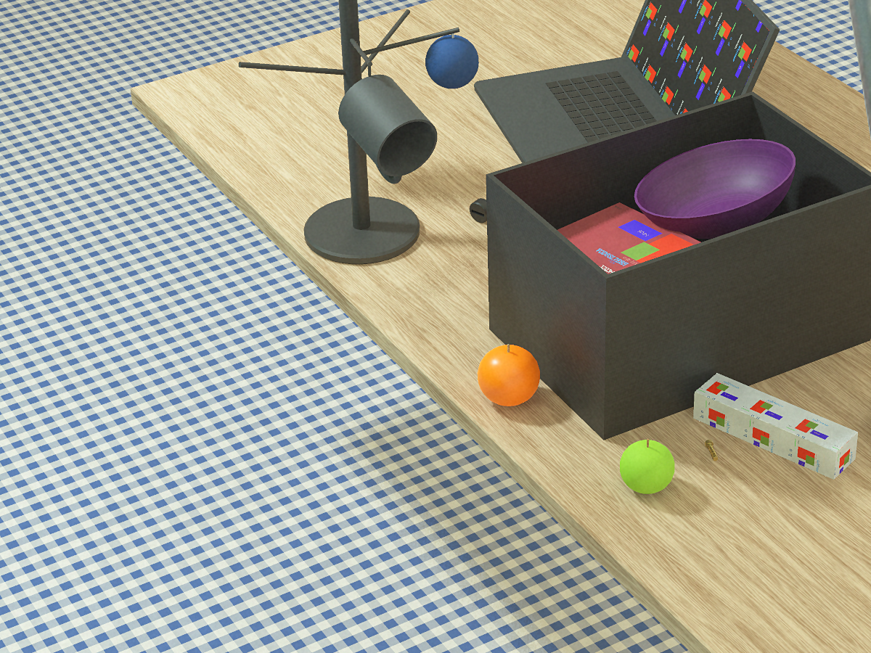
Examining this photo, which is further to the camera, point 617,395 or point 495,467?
point 495,467

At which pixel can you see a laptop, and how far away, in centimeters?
(639, 83), 310.5 centimeters

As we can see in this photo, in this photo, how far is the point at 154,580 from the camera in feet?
11.351

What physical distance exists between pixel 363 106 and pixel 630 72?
28.60 inches

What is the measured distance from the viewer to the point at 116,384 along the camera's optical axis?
12.833 feet

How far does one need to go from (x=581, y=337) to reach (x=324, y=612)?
1.128 metres

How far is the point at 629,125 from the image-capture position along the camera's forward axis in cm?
300.2

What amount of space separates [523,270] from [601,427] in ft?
0.681

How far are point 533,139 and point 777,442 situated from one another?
74.9 cm

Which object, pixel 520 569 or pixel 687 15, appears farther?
pixel 520 569

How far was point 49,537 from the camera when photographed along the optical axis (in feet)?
11.670

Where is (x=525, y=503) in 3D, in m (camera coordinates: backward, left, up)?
(-3.592, -0.151, -0.297)

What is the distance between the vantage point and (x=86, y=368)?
3.954 m

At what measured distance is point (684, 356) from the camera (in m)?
2.428

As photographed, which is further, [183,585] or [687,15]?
[183,585]

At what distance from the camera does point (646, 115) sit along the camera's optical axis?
3.024m

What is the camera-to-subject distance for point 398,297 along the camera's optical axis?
105.69 inches

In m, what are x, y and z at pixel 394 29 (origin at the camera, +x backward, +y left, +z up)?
(-2.768, 0.053, 0.385)

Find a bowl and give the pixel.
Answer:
[717,187]
